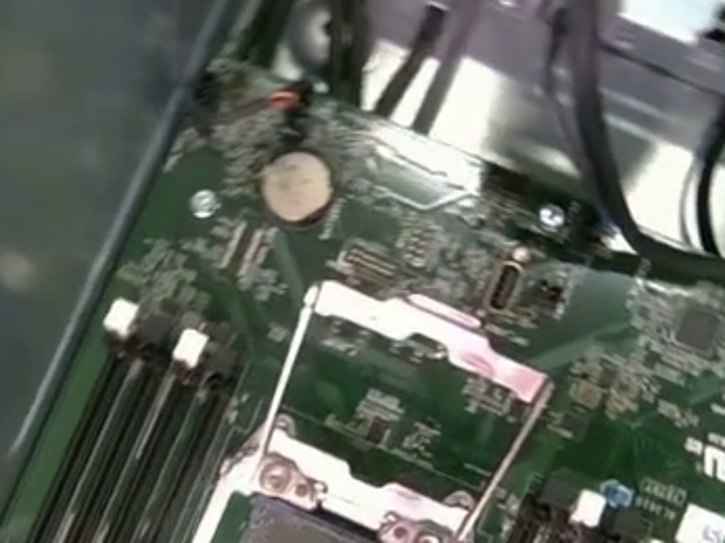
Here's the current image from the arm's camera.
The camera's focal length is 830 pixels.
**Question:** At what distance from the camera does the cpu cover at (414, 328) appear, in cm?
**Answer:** 23.8 cm

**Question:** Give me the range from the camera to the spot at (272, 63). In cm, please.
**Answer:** 27.2 cm

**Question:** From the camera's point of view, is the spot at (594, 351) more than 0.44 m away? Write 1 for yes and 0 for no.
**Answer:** 0

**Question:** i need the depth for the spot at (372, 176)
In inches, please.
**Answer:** 9.7 in

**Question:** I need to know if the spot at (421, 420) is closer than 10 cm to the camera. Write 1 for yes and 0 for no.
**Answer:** 0

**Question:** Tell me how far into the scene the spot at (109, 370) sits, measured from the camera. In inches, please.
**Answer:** 9.1 in

